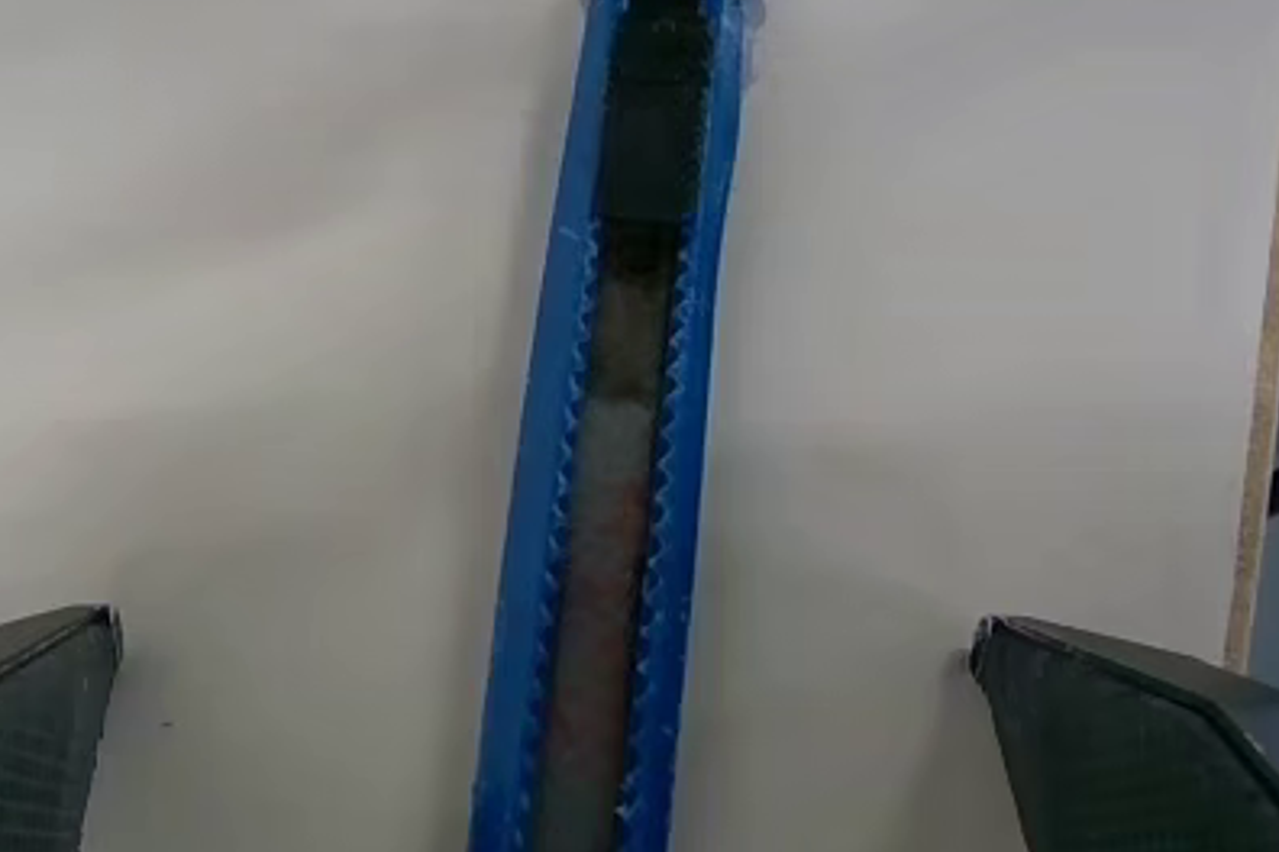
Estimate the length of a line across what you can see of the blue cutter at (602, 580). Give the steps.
Physical size ≈ 1.4 cm
Endpoints: (503, 570), (689, 590)
Apparent size = sqrt((689 - 503)^2 + (590 - 570)^2) = 187 px
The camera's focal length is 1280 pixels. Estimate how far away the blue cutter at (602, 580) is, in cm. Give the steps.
Distance from the camera = focal length * physical size / apparent size = 1280 * 1.4 / 187 = 9.6 cm
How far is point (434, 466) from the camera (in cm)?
10.6
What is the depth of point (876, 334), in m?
0.11
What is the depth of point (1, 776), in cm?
7.7
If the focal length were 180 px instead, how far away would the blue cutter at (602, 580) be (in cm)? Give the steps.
Distance from the camera = focal length * physical size / apparent size = 180 * 1.4 / 187 = 1.3 cm
